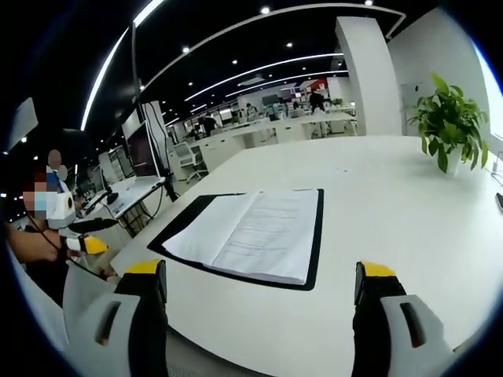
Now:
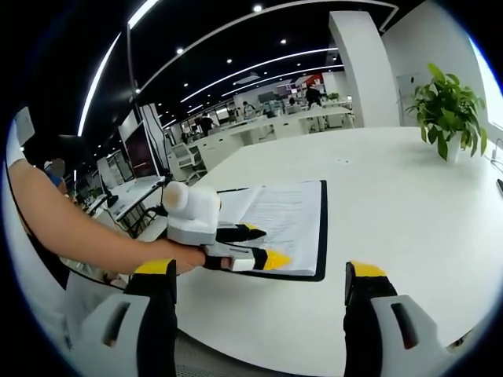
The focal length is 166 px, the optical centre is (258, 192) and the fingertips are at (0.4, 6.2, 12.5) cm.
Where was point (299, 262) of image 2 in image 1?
[289, 270]
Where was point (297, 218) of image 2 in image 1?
[291, 226]
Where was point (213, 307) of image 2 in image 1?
[204, 309]
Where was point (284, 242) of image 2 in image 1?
[276, 249]
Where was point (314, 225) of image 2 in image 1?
[308, 233]
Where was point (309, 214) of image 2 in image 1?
[303, 223]
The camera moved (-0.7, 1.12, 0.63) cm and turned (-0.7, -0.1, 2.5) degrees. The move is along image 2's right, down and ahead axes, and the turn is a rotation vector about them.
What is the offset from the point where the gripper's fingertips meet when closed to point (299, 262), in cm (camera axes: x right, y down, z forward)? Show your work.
Same point in image 1: (289, 270)
Lens distortion: small
Corrected for the turn = (289, 270) rotated by (0.7, 0.1, -2.5) degrees = (292, 266)
Parallax in x = 292 − 299 = -7 px, too small to triangulate
Depth ≈ 24.2 cm
Right of the camera ≈ 6.6 cm
Down from the camera ≈ 11.2 cm
From the fingertips = (right, down, depth) − fingertips = (6.6, 11.2, 24.2) − (0.4, 6.2, 12.5) = (6.2, 5.0, 11.7) cm
Between the fingers? no
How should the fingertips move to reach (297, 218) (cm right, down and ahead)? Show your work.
Same point in image 1: (291, 226)
Lens distortion: small
Corrected for the turn = (291, 226) rotated by (0.7, 0.1, -2.5) degrees = (293, 222)
Parallax in x = 293 − 297 = -4 px, too small to triangulate
Depth ≈ 34.6 cm
Right of the camera ≈ 8.5 cm
Down from the camera ≈ 5.7 cm
From the fingertips = (right, down, depth) − fingertips = (8.5, 5.7, 34.6) − (0.4, 6.2, 12.5) = (8.1, -0.5, 22.1) cm
Between the fingers? no
